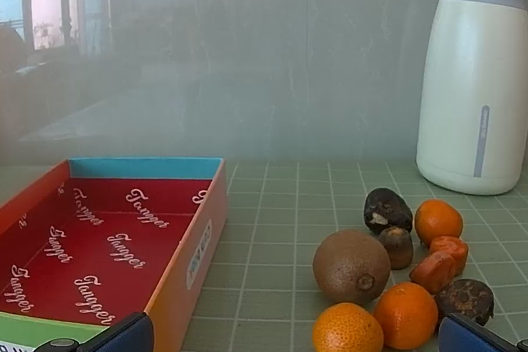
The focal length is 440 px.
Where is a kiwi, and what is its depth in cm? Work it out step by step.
Position in the image: (351, 265)
Opposite edges: (312, 262), (390, 270)
Size in pixels = √((390 - 312)² + (270 - 262)²) = 78 px
Actual size ≈ 5.3 cm
Depth = focal length × actual size / size in pixels = 440 × 5.3 / 78 = 29.9 cm
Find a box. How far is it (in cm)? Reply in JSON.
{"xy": [102, 241], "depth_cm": 37.3}
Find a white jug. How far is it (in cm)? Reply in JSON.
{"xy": [477, 67], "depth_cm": 41.8}
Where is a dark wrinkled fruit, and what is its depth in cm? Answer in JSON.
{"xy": [383, 210], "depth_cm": 38.2}
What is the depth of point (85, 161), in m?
0.407
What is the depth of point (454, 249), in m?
0.327
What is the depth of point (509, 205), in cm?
45.0
